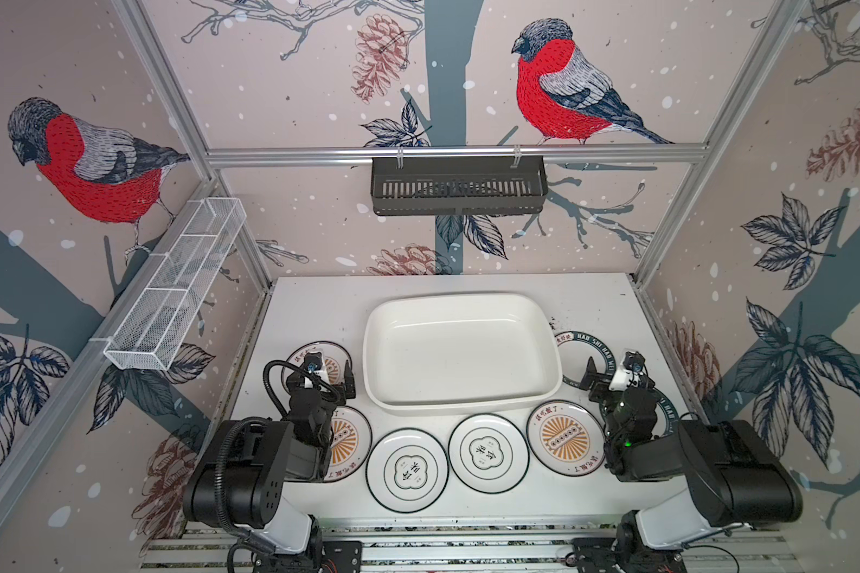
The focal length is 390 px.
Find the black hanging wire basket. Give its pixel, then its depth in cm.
(400, 186), 95.4 cm
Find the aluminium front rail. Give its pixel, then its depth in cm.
(525, 555), 76.3 cm
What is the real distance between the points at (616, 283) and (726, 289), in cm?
35.6
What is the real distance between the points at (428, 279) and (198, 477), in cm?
89.4
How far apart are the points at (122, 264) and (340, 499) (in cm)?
62.4
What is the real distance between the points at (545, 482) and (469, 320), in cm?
45.0
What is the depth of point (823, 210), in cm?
65.3
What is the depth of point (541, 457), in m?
0.869
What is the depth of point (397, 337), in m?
1.086
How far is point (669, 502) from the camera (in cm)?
57.6
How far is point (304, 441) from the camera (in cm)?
72.9
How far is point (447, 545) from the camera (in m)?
0.781
